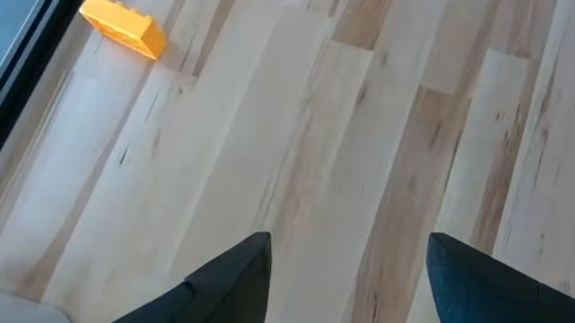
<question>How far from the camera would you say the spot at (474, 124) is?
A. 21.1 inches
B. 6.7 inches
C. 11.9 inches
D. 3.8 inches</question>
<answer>C</answer>
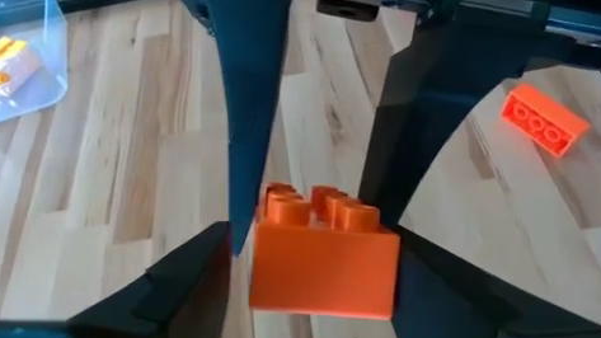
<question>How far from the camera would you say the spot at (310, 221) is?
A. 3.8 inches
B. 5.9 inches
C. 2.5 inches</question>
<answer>A</answer>
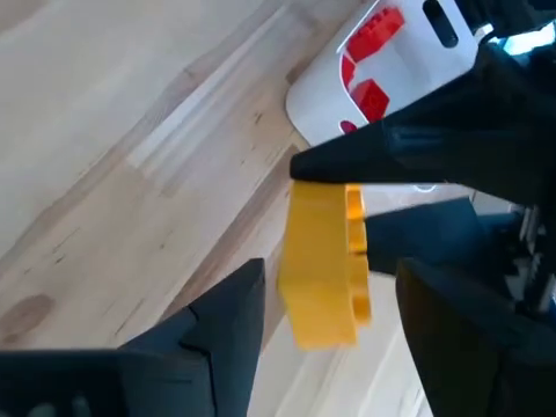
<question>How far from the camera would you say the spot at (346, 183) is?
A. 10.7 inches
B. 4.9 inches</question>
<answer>B</answer>
